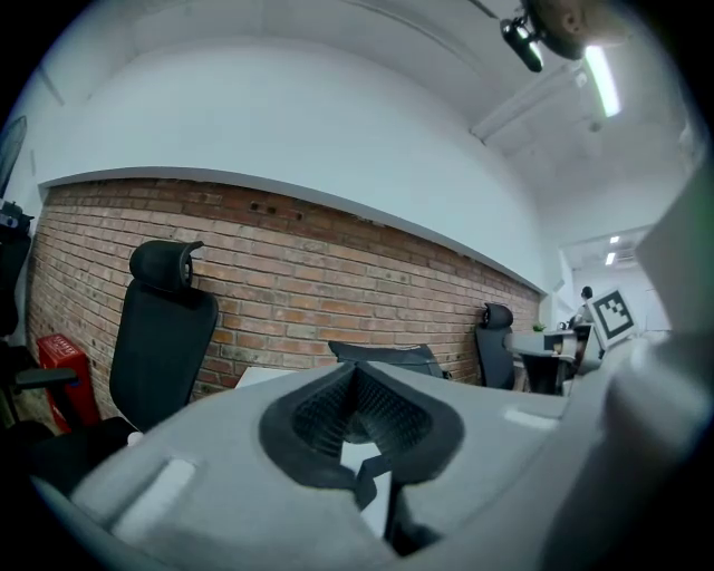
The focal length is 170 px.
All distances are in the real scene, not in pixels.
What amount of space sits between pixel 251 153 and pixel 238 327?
2.125 feet

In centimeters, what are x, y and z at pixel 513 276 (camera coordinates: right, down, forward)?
(135.2, -5.9, 114.3)

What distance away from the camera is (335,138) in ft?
1.912

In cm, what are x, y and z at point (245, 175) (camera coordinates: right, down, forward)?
(-38.8, -37.6, 46.8)

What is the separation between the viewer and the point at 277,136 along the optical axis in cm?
49.8

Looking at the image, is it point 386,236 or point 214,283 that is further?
point 386,236

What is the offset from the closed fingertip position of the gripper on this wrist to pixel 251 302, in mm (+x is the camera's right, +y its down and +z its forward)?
(-401, 21, 457)

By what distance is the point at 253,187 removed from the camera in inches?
21.56

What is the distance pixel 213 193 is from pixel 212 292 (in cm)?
41.7

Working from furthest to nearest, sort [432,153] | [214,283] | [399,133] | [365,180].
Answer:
1. [432,153]
2. [399,133]
3. [365,180]
4. [214,283]

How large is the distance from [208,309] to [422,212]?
861 mm

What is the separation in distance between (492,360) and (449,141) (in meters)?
1.510

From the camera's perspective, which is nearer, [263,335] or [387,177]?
[263,335]

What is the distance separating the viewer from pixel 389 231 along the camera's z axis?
2.654 feet

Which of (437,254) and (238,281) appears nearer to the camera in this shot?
(238,281)

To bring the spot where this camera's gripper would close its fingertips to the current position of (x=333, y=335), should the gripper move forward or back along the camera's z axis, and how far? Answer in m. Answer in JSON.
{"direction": "forward", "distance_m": 0.556}

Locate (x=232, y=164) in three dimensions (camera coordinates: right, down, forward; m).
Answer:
(-0.440, -0.420, 0.441)

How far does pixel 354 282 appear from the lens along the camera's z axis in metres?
0.721

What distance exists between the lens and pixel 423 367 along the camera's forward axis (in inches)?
15.53

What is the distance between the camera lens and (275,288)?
1.980 ft

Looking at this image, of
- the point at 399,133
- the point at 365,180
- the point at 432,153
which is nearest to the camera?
the point at 365,180

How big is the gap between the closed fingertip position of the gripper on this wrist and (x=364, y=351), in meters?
0.291

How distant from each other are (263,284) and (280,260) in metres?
0.114

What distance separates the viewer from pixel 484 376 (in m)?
0.778

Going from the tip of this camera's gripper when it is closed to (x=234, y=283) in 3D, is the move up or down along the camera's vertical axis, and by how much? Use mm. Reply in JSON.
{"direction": "up", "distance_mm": 50}

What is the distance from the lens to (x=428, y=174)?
757 mm

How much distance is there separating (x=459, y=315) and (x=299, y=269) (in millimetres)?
948
